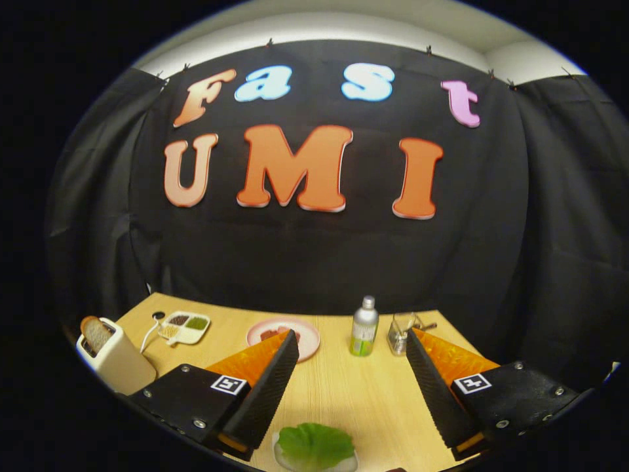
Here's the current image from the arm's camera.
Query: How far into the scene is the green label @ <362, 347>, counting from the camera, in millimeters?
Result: 417 mm
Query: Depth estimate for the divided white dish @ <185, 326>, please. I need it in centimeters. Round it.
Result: 50 cm
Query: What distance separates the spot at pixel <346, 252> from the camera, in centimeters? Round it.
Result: 70 cm
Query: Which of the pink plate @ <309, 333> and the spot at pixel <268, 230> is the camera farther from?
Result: the spot at pixel <268, 230>
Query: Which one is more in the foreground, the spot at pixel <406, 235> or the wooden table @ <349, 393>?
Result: the wooden table @ <349, 393>
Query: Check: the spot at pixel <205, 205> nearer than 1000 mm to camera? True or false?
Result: true
